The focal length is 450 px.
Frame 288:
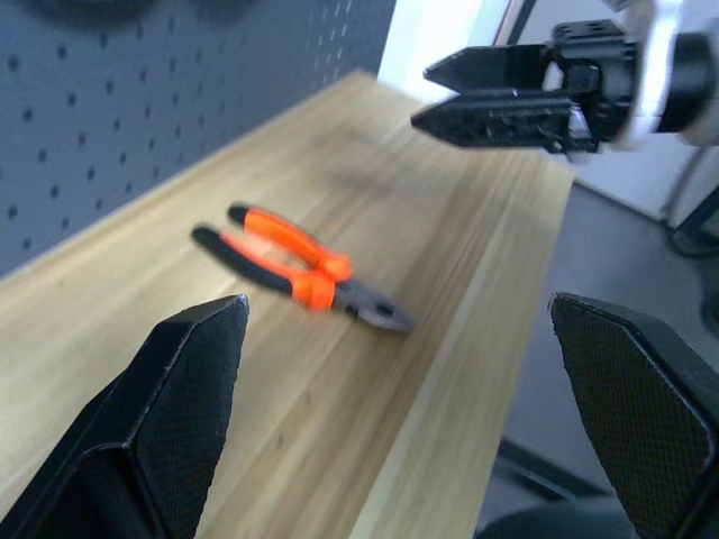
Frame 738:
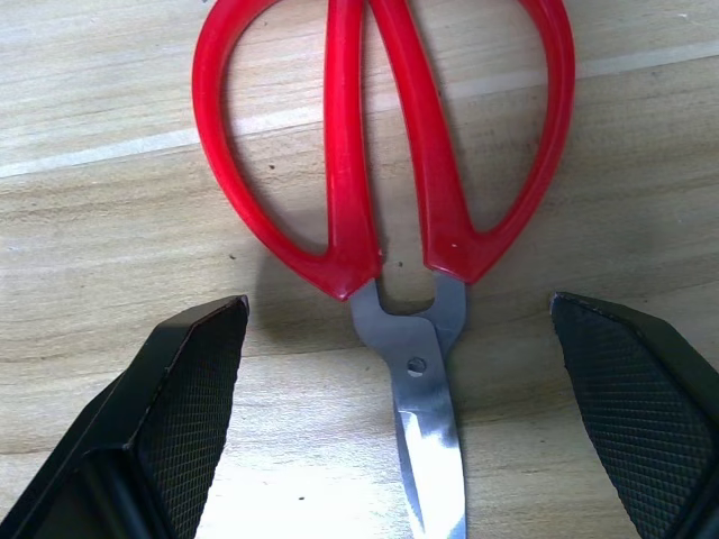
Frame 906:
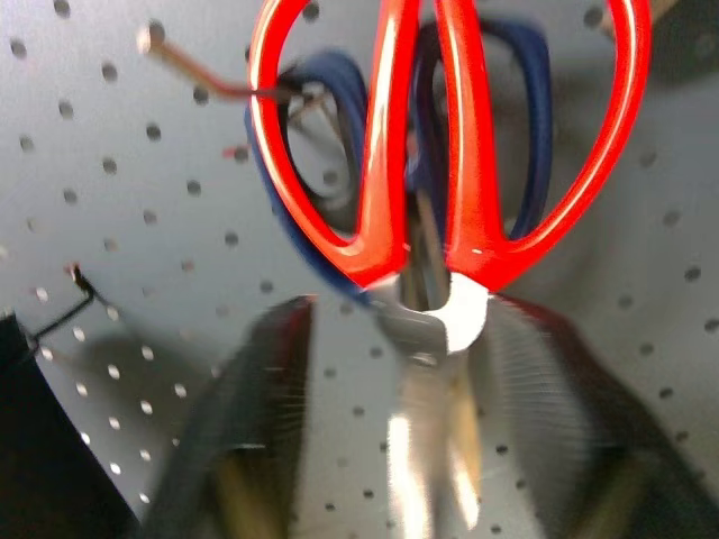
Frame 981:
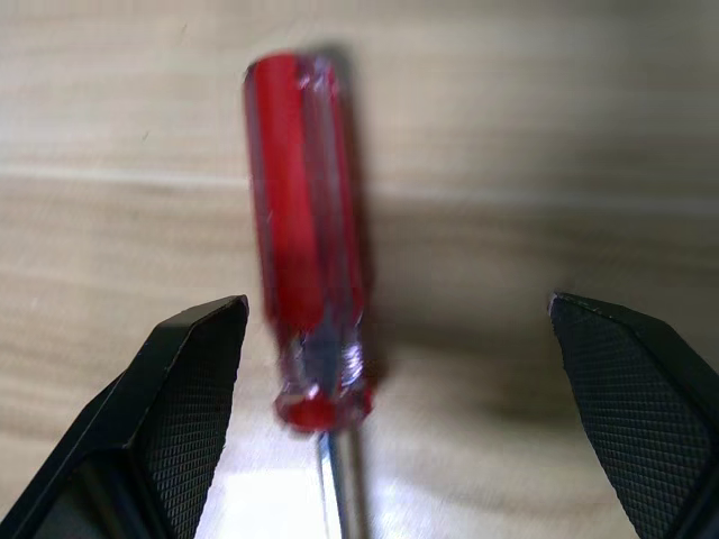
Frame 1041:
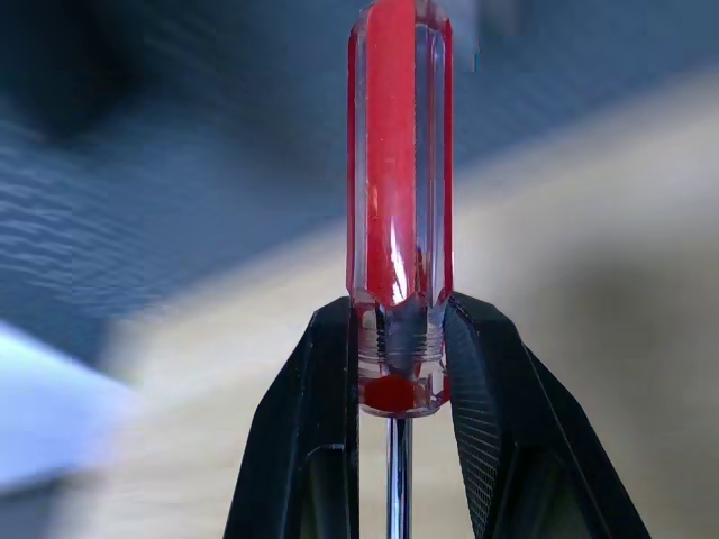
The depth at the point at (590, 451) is 2.3 inches.
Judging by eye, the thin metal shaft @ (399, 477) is 4.0 inches from the camera.
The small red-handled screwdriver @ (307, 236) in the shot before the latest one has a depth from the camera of 4.1 inches.
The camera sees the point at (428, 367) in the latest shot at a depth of 3.6 inches.
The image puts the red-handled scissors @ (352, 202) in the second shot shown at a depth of 4.2 inches.
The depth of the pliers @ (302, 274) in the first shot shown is 11.1 inches.
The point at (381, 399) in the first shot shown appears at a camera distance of 10.2 inches.
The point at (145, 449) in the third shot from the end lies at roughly 8.9 inches from the camera.
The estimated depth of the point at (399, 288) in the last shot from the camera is 3.5 inches.
